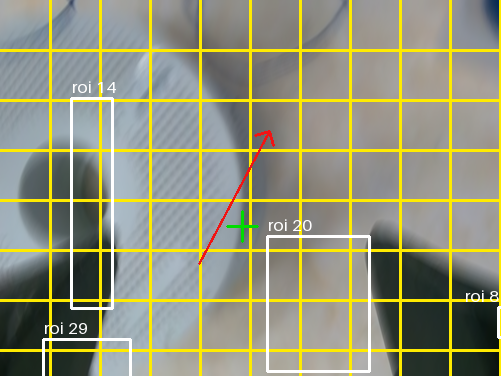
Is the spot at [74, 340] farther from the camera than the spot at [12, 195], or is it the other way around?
The spot at [12, 195]
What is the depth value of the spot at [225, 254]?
About 21.8 cm
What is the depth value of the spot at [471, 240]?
About 25.5 cm
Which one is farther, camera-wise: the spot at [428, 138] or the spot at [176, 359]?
The spot at [176, 359]
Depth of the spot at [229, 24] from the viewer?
About 27.8 cm
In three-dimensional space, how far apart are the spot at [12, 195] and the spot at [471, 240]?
About 26.4 cm
